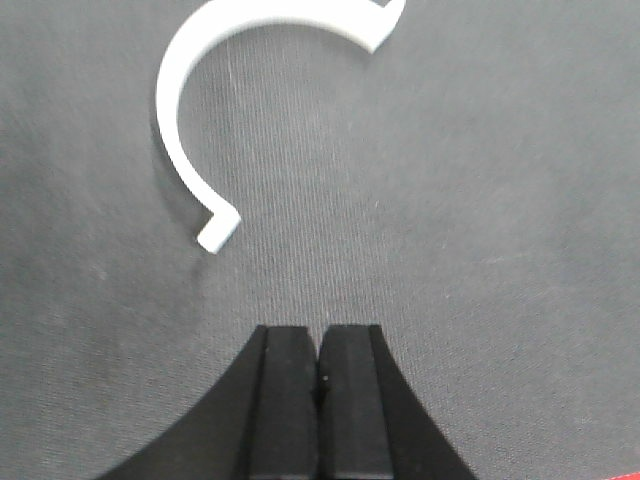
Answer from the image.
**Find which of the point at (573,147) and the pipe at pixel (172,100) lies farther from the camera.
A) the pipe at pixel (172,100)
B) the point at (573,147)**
B

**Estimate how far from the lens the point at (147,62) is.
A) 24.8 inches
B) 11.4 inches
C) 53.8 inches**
B

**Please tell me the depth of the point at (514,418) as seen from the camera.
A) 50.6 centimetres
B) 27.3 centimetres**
B

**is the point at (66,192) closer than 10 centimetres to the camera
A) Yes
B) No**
B

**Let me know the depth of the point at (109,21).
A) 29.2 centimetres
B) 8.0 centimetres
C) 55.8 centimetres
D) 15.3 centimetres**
A

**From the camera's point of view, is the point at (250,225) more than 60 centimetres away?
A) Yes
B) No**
B

